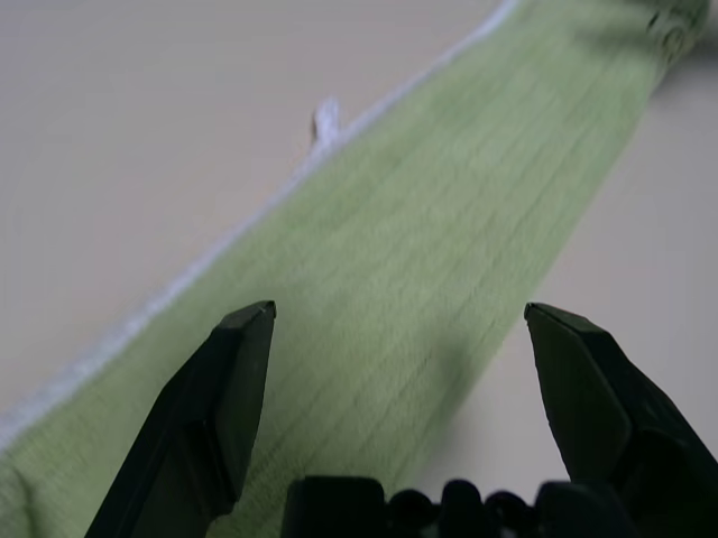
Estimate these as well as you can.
At what distance from the camera does point (x=121, y=484) appear (cm)? Reply in plain English. Roughly 6 centimeters from the viewpoint.
How much is the distance from point (x=121, y=484) to point (x=237, y=343) (cm)? Reply in plain English. I'd say 4 centimeters.
Determine whether point (x=598, y=204) is positioned farther from the camera than point (x=533, y=411). Answer yes or no. yes
